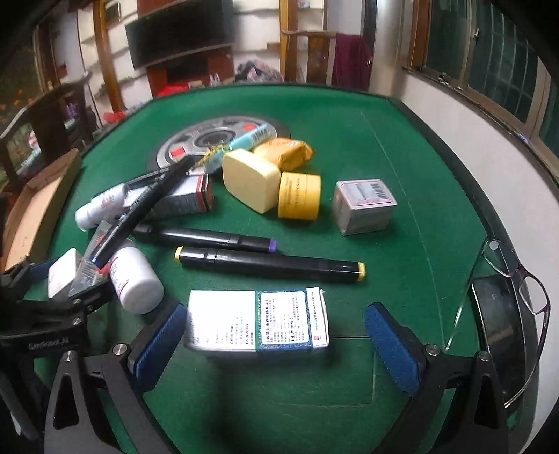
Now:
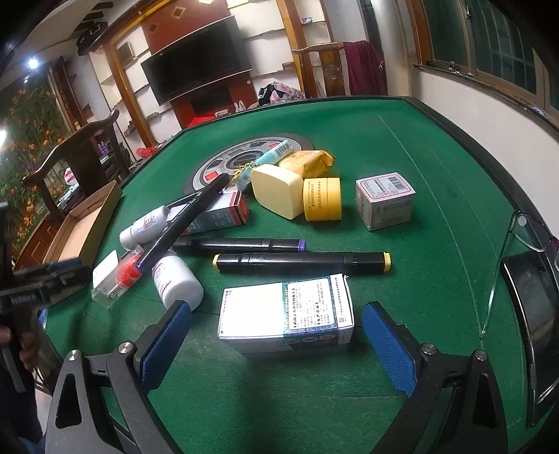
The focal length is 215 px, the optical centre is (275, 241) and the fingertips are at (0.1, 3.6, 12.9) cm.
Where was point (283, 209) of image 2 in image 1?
[254, 202]
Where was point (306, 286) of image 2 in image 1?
[281, 298]
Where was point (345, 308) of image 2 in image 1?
[321, 326]
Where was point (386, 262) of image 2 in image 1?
[360, 273]
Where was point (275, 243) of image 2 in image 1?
[245, 240]
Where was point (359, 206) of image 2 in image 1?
[336, 208]
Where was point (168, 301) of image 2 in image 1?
[126, 300]
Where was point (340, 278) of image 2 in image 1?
[316, 292]
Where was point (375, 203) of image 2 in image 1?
[355, 210]
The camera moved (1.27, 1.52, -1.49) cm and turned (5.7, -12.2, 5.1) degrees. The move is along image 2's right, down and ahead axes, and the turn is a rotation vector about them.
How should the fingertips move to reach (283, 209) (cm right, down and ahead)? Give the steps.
In image 1: (254, 202)
Lens distortion: small
With the camera's turn undone = (254, 202) rotated by (-5.7, 12.2, -5.1) degrees = (298, 224)
Shift in x = 298 - 283 = 15 px
Pixels from centre = 298 - 275 = 23 px
Depth = (focal length · move right - pixels from centre · move ahead) / shift = (215 · 1.27 - 23 · (-1.49)) / 15 = (273.05 - (-34.27)) / 15 = 307.32 / 15 = 20.5 cm
Right of the camera = (x - centre x) · depth / focal length = (283 - 275) · 20.5 / 215 = 0.8 cm
Down from the camera = (y - centre y) · depth / focal length = (209 - 241) · 20.5 / 215 = -3.1 cm
Offset = (right, down, depth) - fingertips = (0.8, -3.1, 20.5) - (0.1, 3.6, 12.9) = (0.7, -6.7, 7.6) cm
Between the fingers? no
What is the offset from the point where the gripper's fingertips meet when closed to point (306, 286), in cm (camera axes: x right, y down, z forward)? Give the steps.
In image 1: (281, 298)
Lens distortion: small
With the camera's turn undone = (281, 298) rotated by (-5.7, 12.2, -5.1) degrees = (335, 321)
Shift in y = 321 - 286 = 35 px
Pixels from centre = 321 - 241 = 80 px
Depth = (focal length · move down - pixels from centre · move ahead) / shift = (215 · 1.52 - 80 · (-1.49)) / 35 = (326.8 - (-119.2)) / 35 = 446 / 35 = 12.7 cm
Right of the camera = (x - centre x) · depth / focal length = (306 - 275) · 12.7 / 215 = 1.8 cm
Down from the camera = (y - centre y) · depth / focal length = (286 - 241) · 12.7 / 215 = 2.7 cm
Offset = (right, down, depth) - fingertips = (1.8, 2.7, 12.7) - (0.1, 3.6, 12.9) = (1.7, -0.9, -0.2) cm
Between the fingers? yes
